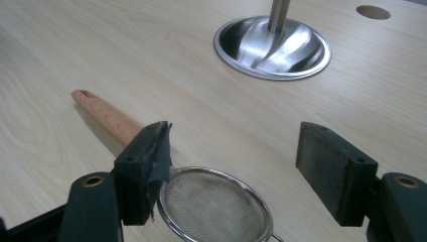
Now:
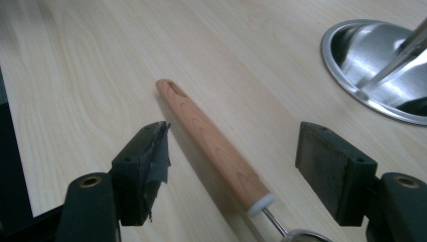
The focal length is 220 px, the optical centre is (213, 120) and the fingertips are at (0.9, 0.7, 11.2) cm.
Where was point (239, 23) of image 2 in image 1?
[145, 38]
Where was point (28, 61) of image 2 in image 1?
out of view
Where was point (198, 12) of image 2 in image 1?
[110, 36]
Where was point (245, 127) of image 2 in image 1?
[153, 112]
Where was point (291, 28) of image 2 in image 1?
[189, 33]
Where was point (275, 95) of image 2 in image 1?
[177, 83]
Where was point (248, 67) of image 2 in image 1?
[154, 68]
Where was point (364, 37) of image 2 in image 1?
[250, 29]
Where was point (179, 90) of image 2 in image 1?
[91, 94]
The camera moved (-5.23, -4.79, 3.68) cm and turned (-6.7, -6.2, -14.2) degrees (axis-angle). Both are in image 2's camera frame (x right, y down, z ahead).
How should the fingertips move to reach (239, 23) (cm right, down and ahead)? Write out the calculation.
In image 1: (145, 38)
Lens distortion: small
Without the rotation = (145, 38) rotated by (6.7, 6.2, 14.2) degrees = (193, -2)
Shift in x = 193 - 239 = -46 px
Pixels from centre = 193 - 213 = -20 px
Depth = (focal length * move right - pixels from centre * move ahead) / shift = (220 * (-5.23) - (-20) * 3.68) / (-46) = (-1150.6 - (-73.6)) / (-46) = -1077 / (-46) = 23.4 cm
Right of the camera = (x - centre x) * depth / focal length = (239 - 213) * 23.4 / 220 = 2.8 cm
Down from the camera = (y - centre y) * depth / focal length = (23 - 120) * 23.4 / 220 = -10.3 cm
From the fingertips = (right, down, depth) - fingertips = (2.8, -10.3, 23.4) - (0.9, 0.7, 11.2) = (1.9, -11.0, 12.2) cm
Would the fingertips close on that exact spot? no
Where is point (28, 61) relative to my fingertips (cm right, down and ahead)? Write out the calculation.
In image 1: out of view, so can't triangulate
Estimated depth ~ 19.4 cm
Right of the camera ~ -16.5 cm
Down from the camera ~ -5.3 cm
From the fingertips = (right, down, depth) - fingertips = (-16.5, -5.3, 19.4) - (0.9, 0.7, 11.2) = (-17.4, -6.0, 8.2) cm
Would the fingertips close on that exact spot? no
